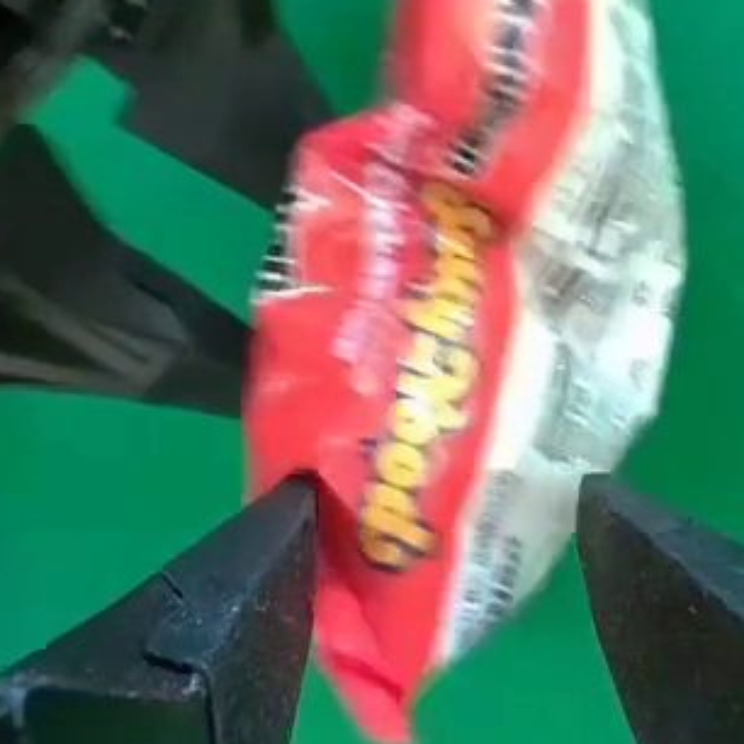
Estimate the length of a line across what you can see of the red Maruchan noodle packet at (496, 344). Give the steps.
True size ~ 6.1 cm
Edges: (257, 296), (660, 377)
Apparent size = sqrt((660 - 257)**2 + (377 - 296)**2) = 411 px
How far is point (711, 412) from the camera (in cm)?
15.4
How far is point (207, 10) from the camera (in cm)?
16.1
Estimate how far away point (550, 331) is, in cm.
10.5
